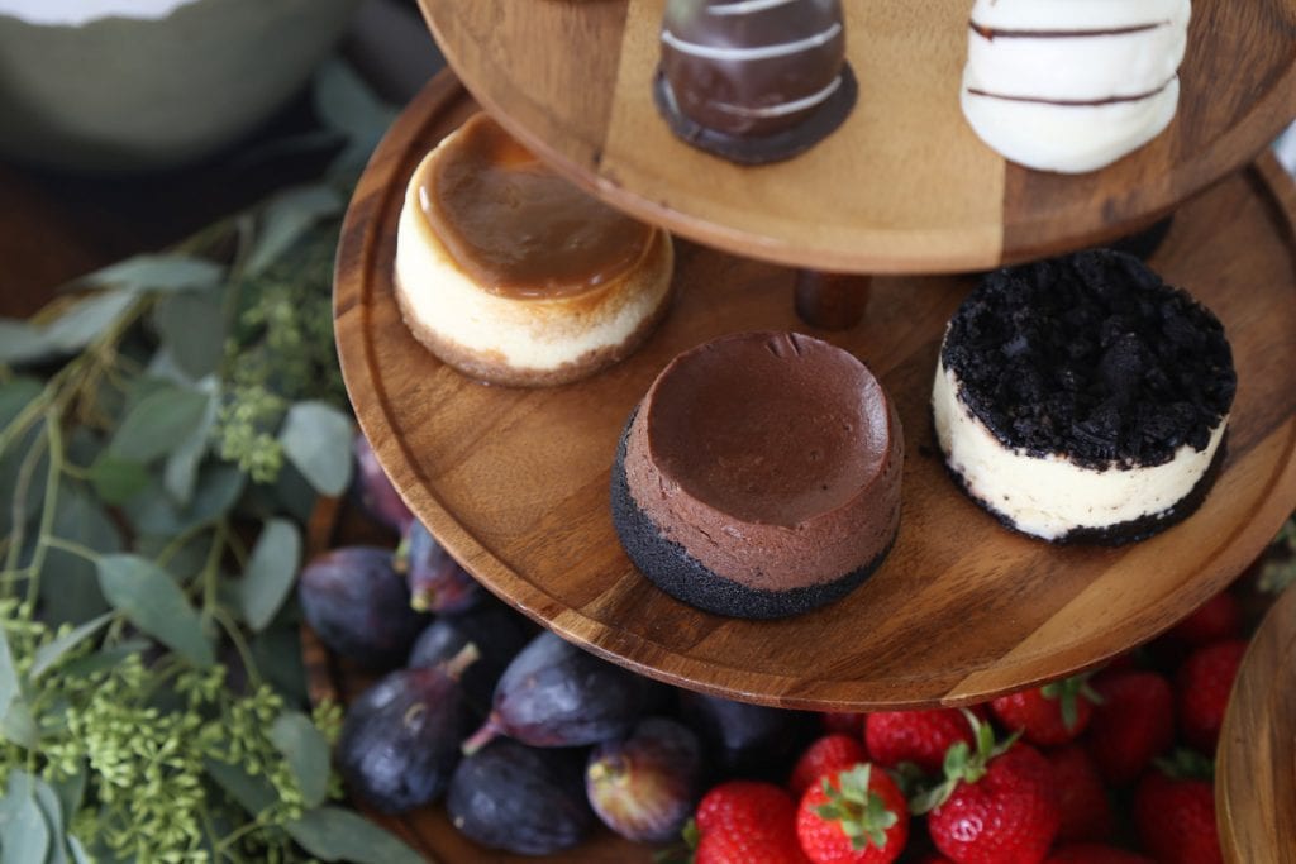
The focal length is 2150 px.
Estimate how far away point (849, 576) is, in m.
0.517
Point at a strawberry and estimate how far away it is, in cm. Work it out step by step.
Location: (1130, 724)
Edges: (1114, 786), (1144, 672)
Size in pixels = √((1144 − 1114)² + (786 − 672)²) = 118 px
Actual size ≈ 3.4 cm
Distance = focal length × actual size / size in pixels = 2150 × 3.4 / 118 = 61.9 cm
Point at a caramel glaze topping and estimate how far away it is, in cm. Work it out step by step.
Location: (523, 220)
Edges: (432, 168), (622, 275)
Size in pixels = √((622 − 432)² + (275 − 168)²) = 218 px
Actual size ≈ 5.6 cm
Distance = focal length × actual size / size in pixels = 2150 × 5.6 / 218 = 55.2 cm
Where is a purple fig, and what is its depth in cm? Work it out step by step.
Location: (562, 697)
Edges: (492, 705), (658, 690)
Size in pixels = √((658 − 492)² + (705 − 690)²) = 167 px
Actual size ≈ 4.7 cm
Distance = focal length × actual size / size in pixels = 2150 × 4.7 / 167 = 60.5 cm
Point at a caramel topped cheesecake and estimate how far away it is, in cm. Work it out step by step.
Location: (523, 265)
Edges: (406, 195), (642, 339)
Size in pixels = √((642 − 406)² + (339 − 195)²) = 276 px
Actual size ≈ 7.2 cm
Distance = focal length × actual size / size in pixels = 2150 × 7.2 / 276 = 56.1 cm
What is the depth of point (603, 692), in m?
0.602
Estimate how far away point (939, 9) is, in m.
0.484
